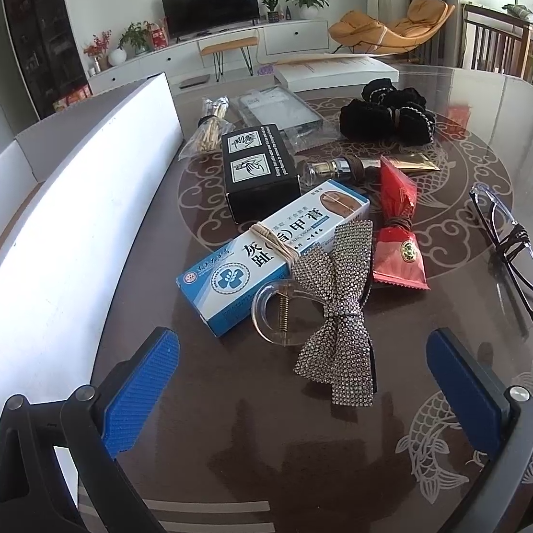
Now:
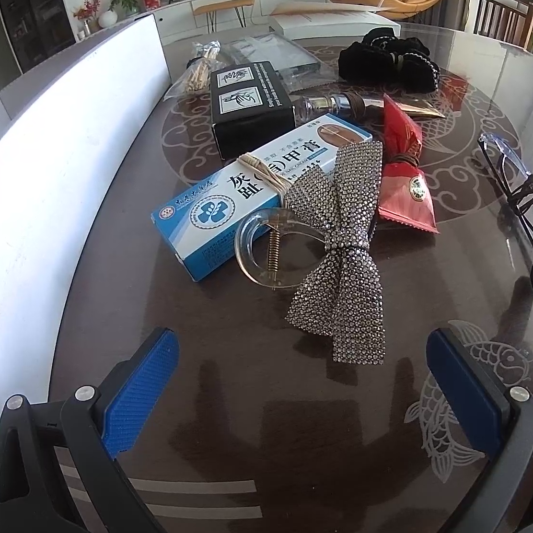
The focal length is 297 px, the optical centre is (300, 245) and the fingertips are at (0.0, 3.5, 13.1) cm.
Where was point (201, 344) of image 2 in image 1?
[224, 389]
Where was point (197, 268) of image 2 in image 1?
[219, 327]
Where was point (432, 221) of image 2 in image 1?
[423, 278]
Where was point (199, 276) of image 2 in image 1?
[220, 332]
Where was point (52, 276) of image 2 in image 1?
[85, 327]
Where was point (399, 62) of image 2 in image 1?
[395, 117]
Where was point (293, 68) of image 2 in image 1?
[297, 126]
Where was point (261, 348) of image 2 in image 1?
[275, 392]
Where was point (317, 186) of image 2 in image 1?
[317, 262]
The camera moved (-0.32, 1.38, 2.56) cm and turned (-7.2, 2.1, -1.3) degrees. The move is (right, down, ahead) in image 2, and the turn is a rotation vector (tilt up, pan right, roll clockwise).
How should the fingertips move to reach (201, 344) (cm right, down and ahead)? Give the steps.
In image 1: (224, 389)
Lens distortion: too large to triangulate
Depth ≈ 13.0 cm
Right of the camera ≈ -4.7 cm
Down from the camera ≈ 4.7 cm
From the fingertips = (right, down, depth) - fingertips = (-4.7, 4.7, 13.0) - (0.0, 3.5, 13.1) = (-4.7, 1.2, -0.1) cm
Would closing now pinch that exact spot? maybe
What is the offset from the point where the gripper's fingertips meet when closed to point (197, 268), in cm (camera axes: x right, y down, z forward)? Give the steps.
In image 1: (219, 327)
Lens distortion: too large to triangulate
Depth ≈ 13.8 cm
Right of the camera ≈ -5.0 cm
Down from the camera ≈ 1.1 cm
From the fingertips = (right, down, depth) - fingertips = (-5.0, 1.1, 13.8) - (0.0, 3.5, 13.1) = (-5.0, -2.4, 0.7) cm
Would closing now pinch that exact spot? no
